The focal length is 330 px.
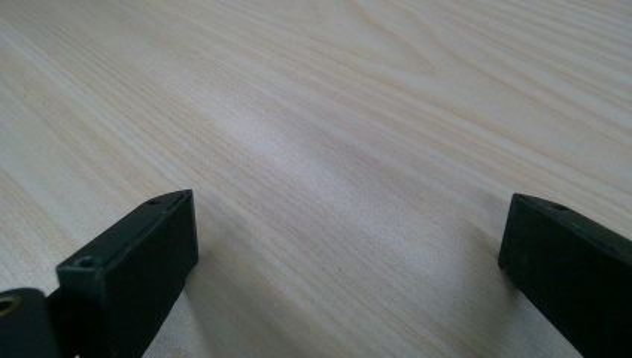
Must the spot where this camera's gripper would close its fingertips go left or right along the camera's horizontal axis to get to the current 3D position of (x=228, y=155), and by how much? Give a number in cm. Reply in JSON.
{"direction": "left", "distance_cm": 4.0}

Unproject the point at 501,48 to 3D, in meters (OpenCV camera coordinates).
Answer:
(0.081, -0.057, 0.140)

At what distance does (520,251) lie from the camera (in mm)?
77

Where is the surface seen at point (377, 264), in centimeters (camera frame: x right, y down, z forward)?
(1.9, 2.6, 9.7)

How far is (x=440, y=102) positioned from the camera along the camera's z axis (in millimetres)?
126

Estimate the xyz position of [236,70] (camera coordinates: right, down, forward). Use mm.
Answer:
(-33, -45, 134)

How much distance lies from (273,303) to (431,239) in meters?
0.05

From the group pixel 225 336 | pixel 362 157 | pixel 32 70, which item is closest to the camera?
pixel 225 336

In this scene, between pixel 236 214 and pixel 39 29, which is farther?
pixel 39 29

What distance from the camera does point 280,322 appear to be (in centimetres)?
9.0

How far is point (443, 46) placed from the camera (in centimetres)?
14.0

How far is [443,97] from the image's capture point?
0.13 meters

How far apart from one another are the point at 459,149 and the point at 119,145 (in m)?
0.12

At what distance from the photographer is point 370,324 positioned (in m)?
0.09

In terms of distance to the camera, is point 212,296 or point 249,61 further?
point 249,61

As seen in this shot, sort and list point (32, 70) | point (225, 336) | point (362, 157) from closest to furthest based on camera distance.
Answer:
point (225, 336), point (362, 157), point (32, 70)

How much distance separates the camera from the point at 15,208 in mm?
106

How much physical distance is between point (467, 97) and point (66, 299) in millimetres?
135

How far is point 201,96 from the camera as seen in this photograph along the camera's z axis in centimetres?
12.7

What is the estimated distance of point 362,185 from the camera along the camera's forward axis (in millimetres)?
109

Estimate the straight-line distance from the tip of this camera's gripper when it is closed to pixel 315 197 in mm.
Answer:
10

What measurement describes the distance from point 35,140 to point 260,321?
10.7 centimetres

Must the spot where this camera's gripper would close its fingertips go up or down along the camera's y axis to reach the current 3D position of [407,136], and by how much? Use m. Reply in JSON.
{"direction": "up", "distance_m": 0.022}

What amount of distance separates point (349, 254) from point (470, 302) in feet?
0.12

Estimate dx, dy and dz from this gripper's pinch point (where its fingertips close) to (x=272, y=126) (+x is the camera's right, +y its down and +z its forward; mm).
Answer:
(-25, -26, 8)

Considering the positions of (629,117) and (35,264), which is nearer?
(35,264)
